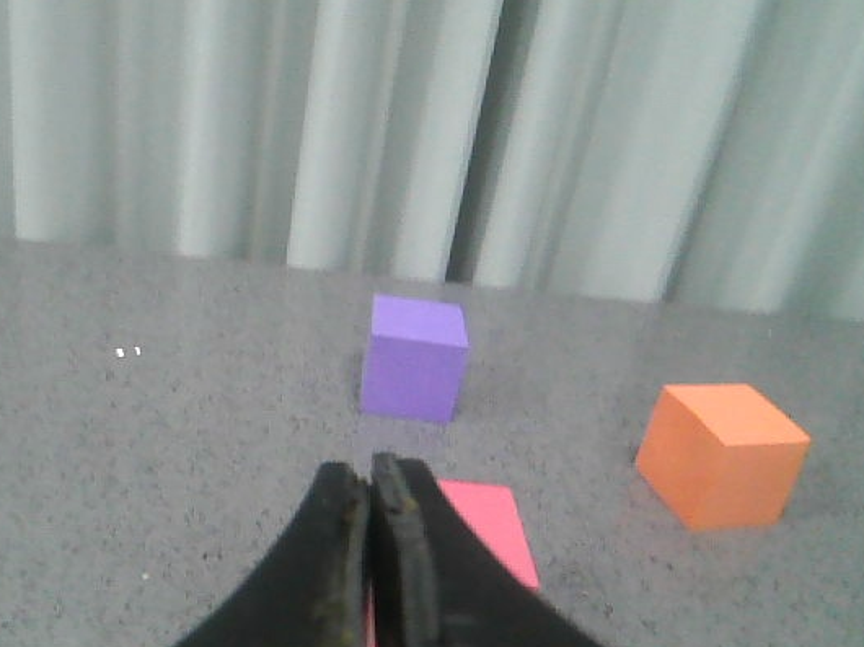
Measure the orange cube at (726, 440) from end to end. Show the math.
Physical size ≈ 9.7 cm
Edges: (694, 530), (746, 385)
Apparent size = √((746 − 694)² + (530 − 385)²) = 154 px
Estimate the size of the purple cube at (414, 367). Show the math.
Physical size ≈ 7.9 cm
Edges: (408, 418), (423, 300)
Apparent size = √((423 − 408)² + (418 − 300)²) = 119 px
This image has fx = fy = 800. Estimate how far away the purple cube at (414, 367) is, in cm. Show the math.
Depth = focal length × physical size ÷ apparent size = 800 × 7.9 ÷ 119 = 53.1 cm
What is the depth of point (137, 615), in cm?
35.1
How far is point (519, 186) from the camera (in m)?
0.701
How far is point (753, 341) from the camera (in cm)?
70.3
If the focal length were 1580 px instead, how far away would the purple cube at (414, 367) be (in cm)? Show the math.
Depth = focal length × physical size ÷ apparent size = 1580 × 7.9 ÷ 119 = 104.9 cm
